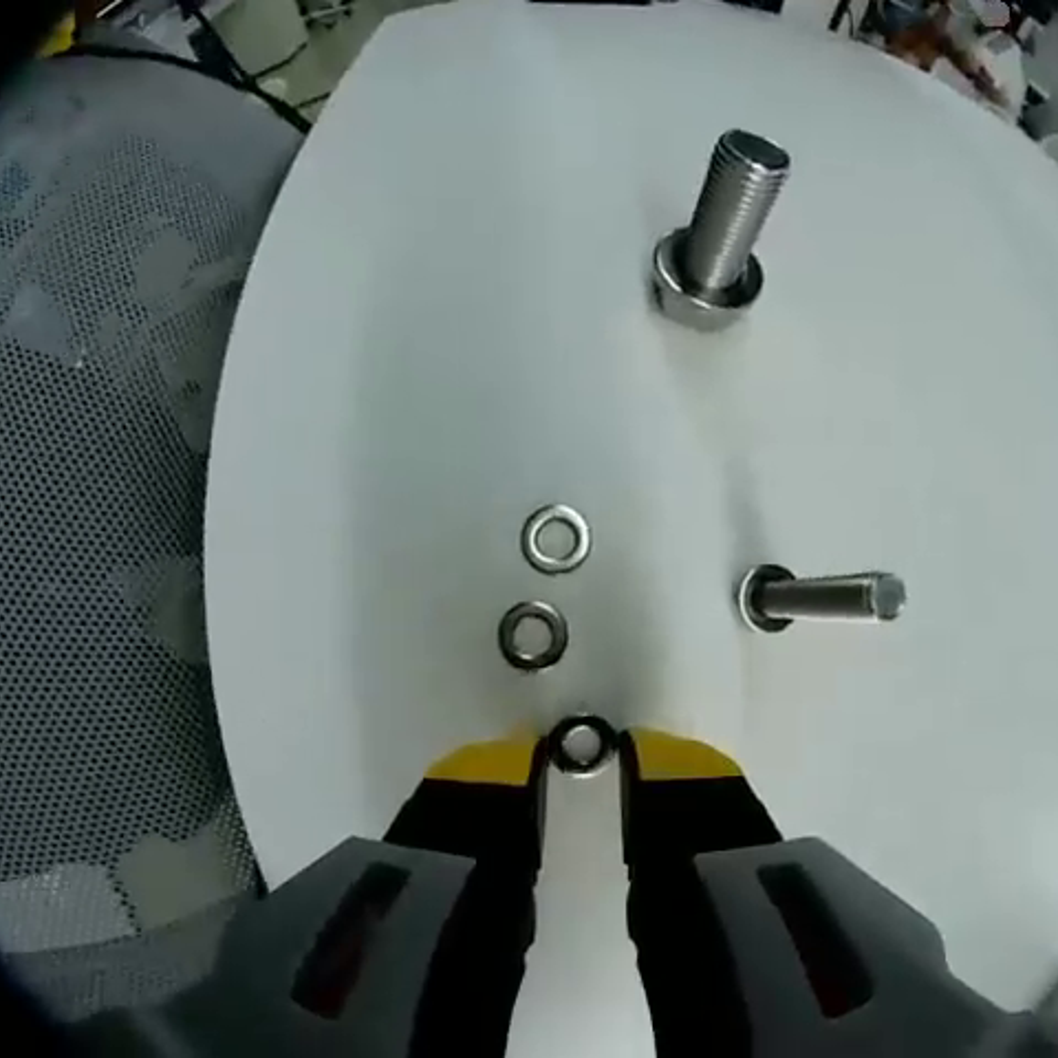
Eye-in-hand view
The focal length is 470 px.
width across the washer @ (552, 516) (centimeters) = 2
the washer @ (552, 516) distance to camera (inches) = 5
